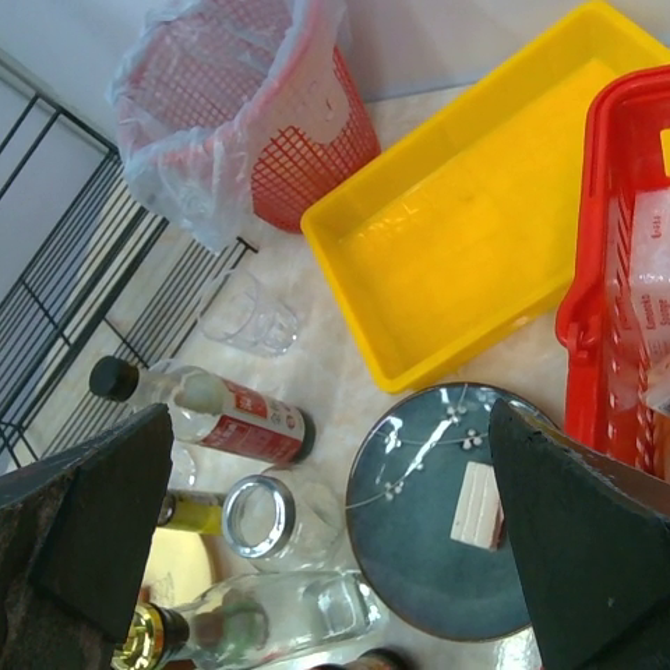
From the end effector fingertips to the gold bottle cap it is 21.8 cm.
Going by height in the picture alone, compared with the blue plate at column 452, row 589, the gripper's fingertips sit higher.
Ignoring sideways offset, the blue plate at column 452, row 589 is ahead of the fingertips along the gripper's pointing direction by 5.2 cm.
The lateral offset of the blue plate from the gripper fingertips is 9.3 cm to the right.
